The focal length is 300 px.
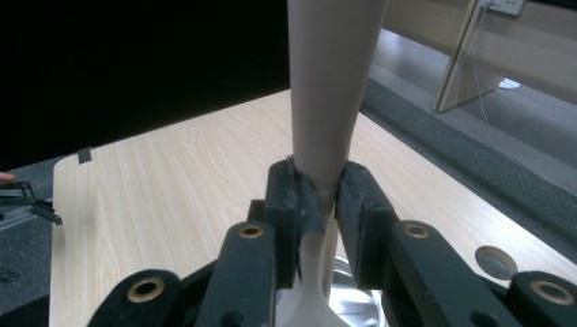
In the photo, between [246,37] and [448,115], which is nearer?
[246,37]

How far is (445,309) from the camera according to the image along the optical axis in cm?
4.8

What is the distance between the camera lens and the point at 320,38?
0.201 feet

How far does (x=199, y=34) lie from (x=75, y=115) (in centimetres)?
37.7

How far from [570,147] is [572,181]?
312 millimetres

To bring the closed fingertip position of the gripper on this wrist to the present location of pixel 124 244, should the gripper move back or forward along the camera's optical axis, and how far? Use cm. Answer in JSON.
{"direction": "forward", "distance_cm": 30.9}

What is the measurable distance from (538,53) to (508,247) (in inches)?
56.42

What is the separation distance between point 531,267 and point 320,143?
17.93 inches

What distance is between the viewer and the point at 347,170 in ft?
0.306

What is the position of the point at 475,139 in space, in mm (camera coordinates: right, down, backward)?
(1105, -139, -1731)

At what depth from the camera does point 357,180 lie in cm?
8.8

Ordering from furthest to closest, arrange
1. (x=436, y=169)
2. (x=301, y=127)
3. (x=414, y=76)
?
(x=414, y=76) > (x=436, y=169) > (x=301, y=127)

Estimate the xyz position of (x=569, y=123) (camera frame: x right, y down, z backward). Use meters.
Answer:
(1.749, -0.248, -1.828)

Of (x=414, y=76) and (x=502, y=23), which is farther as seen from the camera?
(x=414, y=76)

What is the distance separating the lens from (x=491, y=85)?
2.036 meters

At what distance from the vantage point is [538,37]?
4.419 feet

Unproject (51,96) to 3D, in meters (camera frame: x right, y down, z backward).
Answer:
(-0.573, -0.162, -0.710)

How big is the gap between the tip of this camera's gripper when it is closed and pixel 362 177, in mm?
27

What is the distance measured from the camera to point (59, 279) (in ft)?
1.256

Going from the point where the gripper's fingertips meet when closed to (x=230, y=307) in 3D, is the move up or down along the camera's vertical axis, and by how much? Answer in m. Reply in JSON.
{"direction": "down", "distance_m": 0.018}

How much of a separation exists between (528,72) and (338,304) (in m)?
1.667

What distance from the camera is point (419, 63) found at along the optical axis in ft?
8.092

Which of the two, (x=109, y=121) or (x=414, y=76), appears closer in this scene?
(x=109, y=121)

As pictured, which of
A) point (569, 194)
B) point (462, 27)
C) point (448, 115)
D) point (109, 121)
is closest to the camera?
point (109, 121)

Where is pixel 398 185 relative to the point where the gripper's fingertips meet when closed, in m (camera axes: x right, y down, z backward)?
(0.176, 0.032, -0.385)

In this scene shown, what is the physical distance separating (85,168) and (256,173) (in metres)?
0.319

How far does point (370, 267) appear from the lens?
7.8 cm
